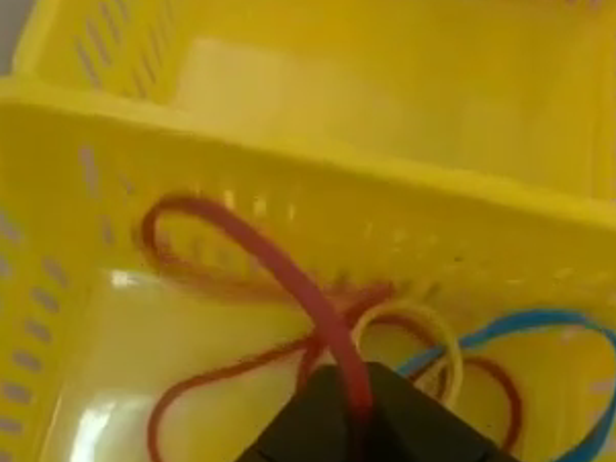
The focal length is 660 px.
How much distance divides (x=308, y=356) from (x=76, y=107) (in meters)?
0.079

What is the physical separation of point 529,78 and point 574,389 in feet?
0.311

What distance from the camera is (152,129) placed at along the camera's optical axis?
0.117 meters

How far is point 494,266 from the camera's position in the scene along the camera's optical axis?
138 millimetres

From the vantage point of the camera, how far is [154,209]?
0.139 meters

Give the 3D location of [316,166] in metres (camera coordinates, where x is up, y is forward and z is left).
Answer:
(0.011, 0.119, -0.001)

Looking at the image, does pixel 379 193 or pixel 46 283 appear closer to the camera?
pixel 379 193

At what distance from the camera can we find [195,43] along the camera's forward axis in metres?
0.195

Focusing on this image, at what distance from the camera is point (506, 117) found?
0.197m

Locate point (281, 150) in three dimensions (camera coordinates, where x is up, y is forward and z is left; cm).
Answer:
(1.4, 11.7, 0.5)

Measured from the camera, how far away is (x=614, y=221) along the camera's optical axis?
0.120m

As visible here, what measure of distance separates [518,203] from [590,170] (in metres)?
0.085

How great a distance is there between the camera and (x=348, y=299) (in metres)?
0.157

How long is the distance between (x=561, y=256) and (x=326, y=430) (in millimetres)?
72

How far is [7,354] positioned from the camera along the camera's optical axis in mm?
131

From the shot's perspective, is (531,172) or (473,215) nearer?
(473,215)

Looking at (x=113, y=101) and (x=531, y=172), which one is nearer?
(x=113, y=101)

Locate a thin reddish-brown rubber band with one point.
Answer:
(248, 262)
